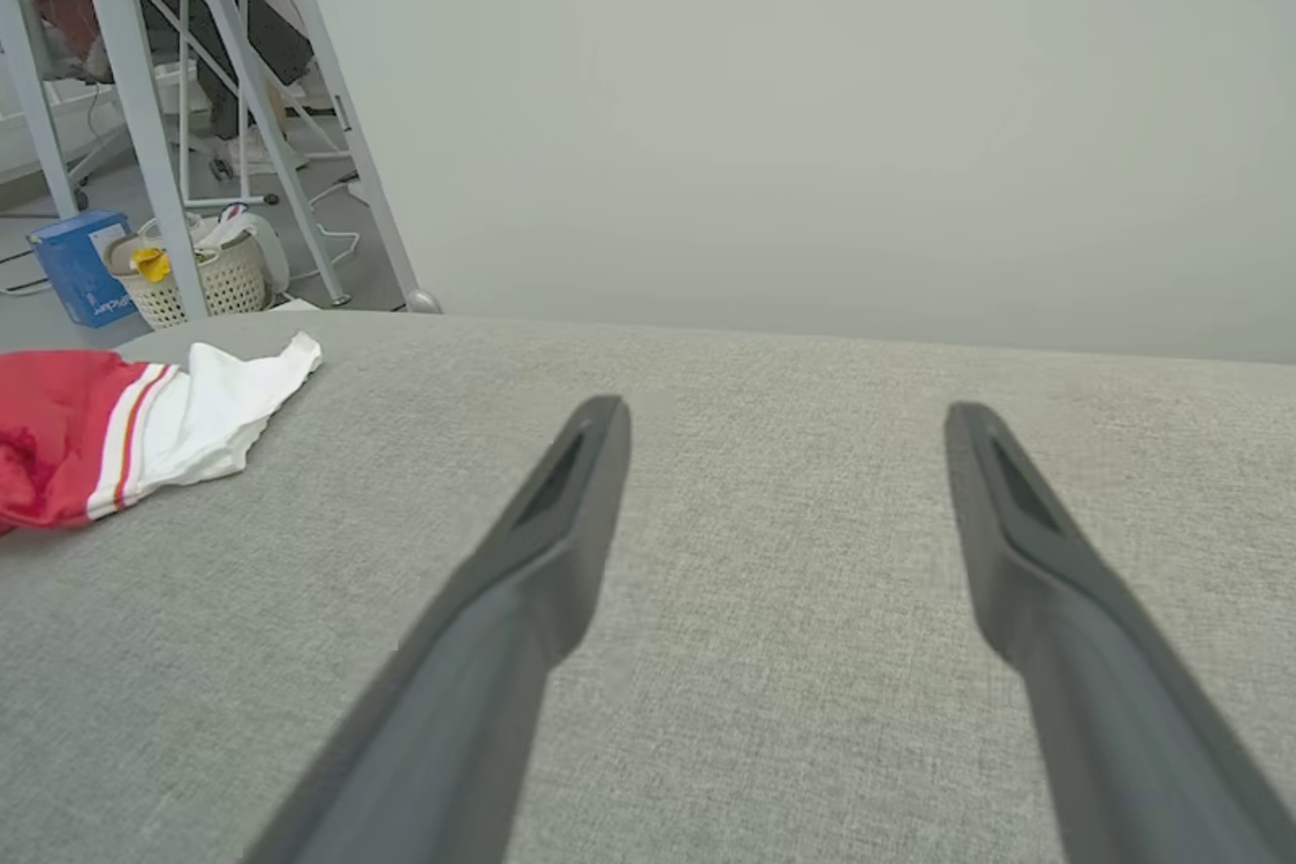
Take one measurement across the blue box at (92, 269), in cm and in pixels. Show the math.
Actual span ≈ 18.8 cm
Edge pixels: (73, 217), (112, 320)
Apparent span = √((112 - 73)² + (320 - 217)²) = 110 px
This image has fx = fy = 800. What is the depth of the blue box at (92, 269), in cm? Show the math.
Depth = focal length · actual span / apparent span = 800 · 18.8 / 110 = 136.7 cm
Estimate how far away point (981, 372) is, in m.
0.37
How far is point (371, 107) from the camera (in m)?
0.72
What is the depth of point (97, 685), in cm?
25.9
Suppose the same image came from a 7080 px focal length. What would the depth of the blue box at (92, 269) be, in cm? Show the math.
Depth = focal length · actual span / apparent span = 7080 · 18.8 / 110 = 1210.0 cm
